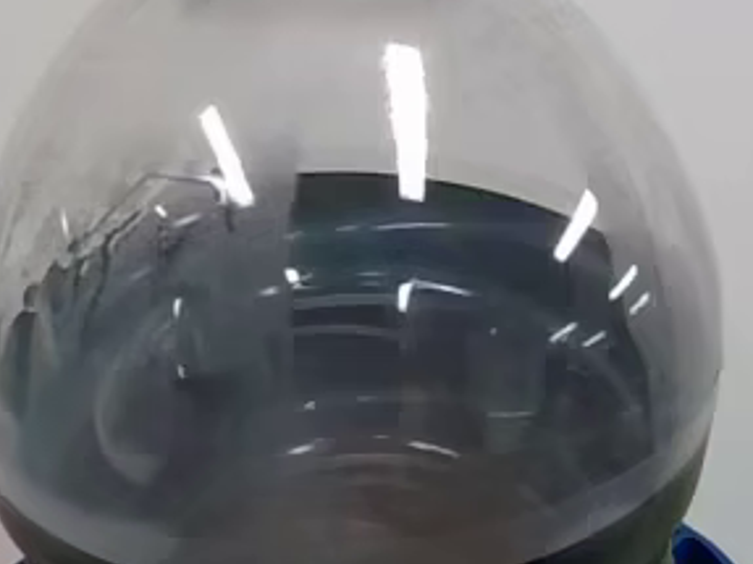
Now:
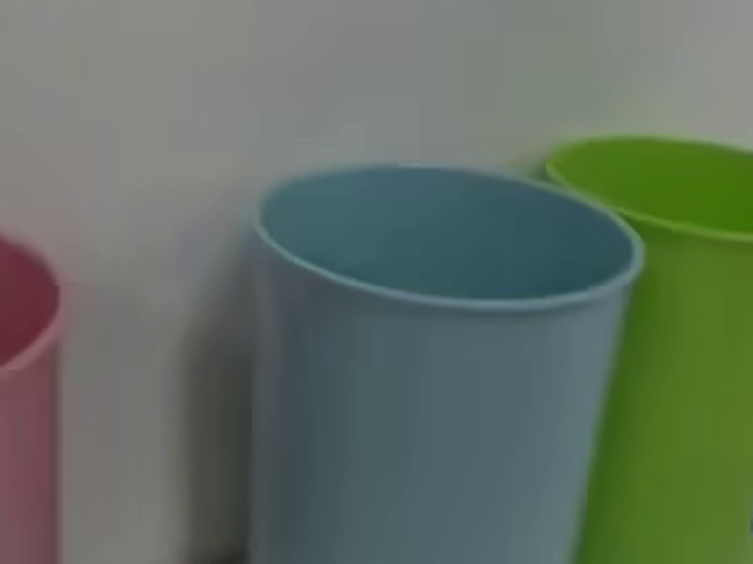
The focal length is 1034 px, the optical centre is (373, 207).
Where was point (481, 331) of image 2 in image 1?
out of view
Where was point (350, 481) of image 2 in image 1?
out of view
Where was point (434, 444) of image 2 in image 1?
out of view
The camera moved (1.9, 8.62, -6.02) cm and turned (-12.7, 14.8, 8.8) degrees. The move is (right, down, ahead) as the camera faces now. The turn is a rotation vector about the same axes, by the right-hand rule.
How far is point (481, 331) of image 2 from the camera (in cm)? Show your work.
Match in image 1: out of view, so can't triangulate
Estimated depth ≈ 36.6 cm
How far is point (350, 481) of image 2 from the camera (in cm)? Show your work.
Match in image 1: out of view, so can't triangulate
Estimated depth ≈ 39.9 cm
